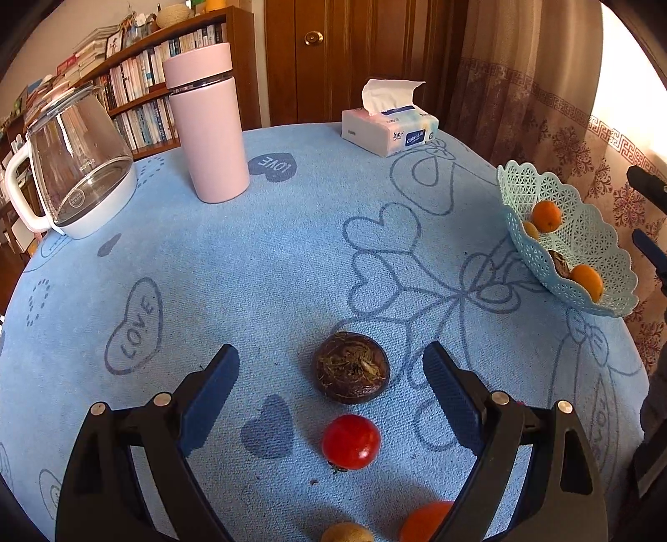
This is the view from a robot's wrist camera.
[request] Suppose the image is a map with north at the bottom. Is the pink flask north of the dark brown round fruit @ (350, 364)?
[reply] No.
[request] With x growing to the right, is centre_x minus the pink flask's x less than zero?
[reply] No.
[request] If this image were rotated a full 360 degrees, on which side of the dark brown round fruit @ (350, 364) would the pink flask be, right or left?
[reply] Left.
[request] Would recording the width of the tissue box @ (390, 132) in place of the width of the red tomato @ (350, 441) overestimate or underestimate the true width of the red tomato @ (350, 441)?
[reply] Overestimate.
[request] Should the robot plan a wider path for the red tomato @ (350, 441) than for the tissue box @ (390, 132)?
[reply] No.
